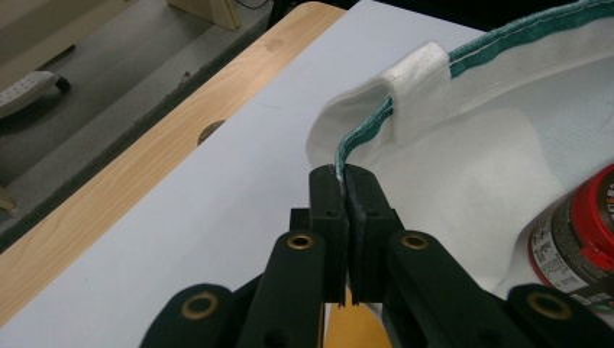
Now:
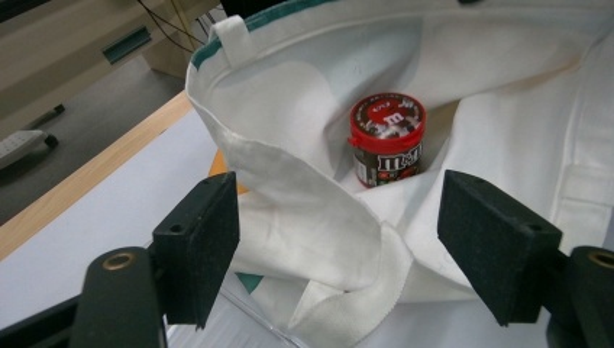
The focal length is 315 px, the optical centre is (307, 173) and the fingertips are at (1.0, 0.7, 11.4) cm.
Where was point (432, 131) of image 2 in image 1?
out of view
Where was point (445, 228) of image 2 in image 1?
out of view
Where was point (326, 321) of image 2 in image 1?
out of view
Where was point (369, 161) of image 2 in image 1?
[606, 285]
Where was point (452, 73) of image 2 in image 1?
out of view
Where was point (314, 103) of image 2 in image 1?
[507, 176]
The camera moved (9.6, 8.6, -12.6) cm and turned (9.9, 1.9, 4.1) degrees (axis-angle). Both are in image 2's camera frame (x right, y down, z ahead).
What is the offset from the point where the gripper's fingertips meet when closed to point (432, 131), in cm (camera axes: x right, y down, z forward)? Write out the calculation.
Same point in image 1: out of view, so can't triangulate
Depth by eye ≈ 33.8 cm
Right of the camera = (x - centre x) * depth / focal length = (432 - 307) * 33.8 / 315 = 13.4 cm
Down from the camera = (y - centre y) * depth / focal length = (131 - 173) * 33.8 / 315 = -4.5 cm
Offset = (right, down, depth) - fingertips = (13.4, -4.5, 33.8) - (1.0, 0.7, 11.4) = (12.4, -5.2, 22.4) cm
Between the fingers? no
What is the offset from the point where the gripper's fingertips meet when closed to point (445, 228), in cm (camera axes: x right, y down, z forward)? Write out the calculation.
Same point in image 1: out of view, so can't triangulate
Depth by eye ≈ 10.2 cm
Right of the camera = (x - centre x) * depth / focal length = (445 - 307) * 10.2 / 315 = 4.5 cm
Down from the camera = (y - centre y) * depth / focal length = (228 - 173) * 10.2 / 315 = 1.8 cm
Offset = (right, down, depth) - fingertips = (4.5, 1.8, 10.2) - (1.0, 0.7, 11.4) = (3.5, 1.1, -1.2) cm
Between the fingers? maybe
